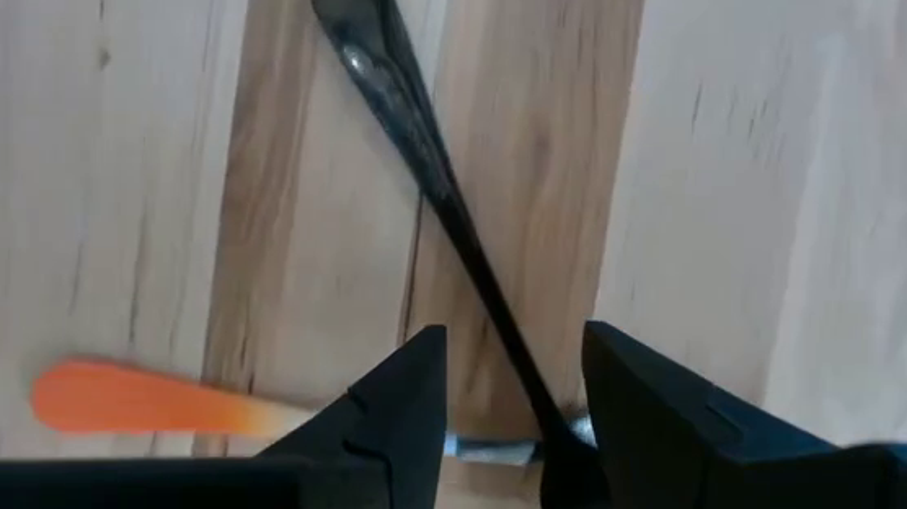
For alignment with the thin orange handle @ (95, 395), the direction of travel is left.
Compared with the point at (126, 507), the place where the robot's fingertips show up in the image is higher.
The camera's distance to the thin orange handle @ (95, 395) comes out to 12.2 cm.
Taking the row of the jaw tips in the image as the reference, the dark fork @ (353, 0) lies above it.
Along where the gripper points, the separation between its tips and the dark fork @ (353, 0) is 3.3 cm.
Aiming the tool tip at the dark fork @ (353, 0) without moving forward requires 3.6 cm left and 6.7 cm up.
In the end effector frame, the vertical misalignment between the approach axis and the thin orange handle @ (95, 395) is 1.8 cm down.
